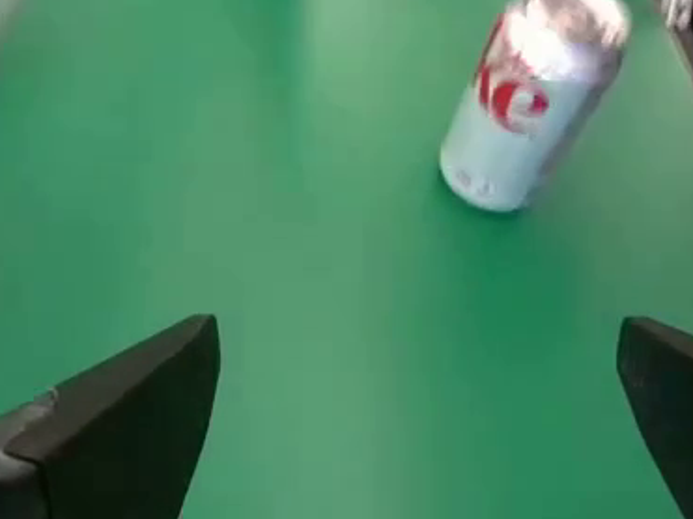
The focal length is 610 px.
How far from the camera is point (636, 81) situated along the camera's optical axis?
476 mm

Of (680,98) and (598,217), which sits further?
(680,98)

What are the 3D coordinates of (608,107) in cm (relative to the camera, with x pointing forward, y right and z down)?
(45.3, 20.2, -11.7)

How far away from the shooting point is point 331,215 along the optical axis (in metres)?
0.36

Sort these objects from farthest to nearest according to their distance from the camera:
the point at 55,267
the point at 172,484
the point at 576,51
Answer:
the point at 55,267 > the point at 576,51 > the point at 172,484

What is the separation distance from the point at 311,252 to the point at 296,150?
0.08 metres

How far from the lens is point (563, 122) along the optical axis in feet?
1.00

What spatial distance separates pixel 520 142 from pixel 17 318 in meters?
0.27

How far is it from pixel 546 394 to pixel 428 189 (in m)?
0.14

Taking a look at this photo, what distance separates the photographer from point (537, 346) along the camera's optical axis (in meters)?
0.33

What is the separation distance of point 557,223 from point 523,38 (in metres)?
0.13

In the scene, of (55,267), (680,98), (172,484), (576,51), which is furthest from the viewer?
(680,98)

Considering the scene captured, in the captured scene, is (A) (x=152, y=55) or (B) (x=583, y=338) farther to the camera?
(A) (x=152, y=55)

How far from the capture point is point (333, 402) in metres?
0.30

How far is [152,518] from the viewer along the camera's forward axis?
0.08 m

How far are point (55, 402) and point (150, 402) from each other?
12mm

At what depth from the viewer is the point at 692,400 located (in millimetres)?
85

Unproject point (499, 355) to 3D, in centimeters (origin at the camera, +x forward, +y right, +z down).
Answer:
(32.6, 8.3, 5.2)

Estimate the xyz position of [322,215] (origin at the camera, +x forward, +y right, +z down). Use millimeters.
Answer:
(358, -14, -26)

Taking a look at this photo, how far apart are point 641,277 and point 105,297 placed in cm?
31.1

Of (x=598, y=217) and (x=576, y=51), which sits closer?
(x=576, y=51)

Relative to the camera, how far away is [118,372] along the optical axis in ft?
0.27

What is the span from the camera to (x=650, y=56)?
49.6 cm
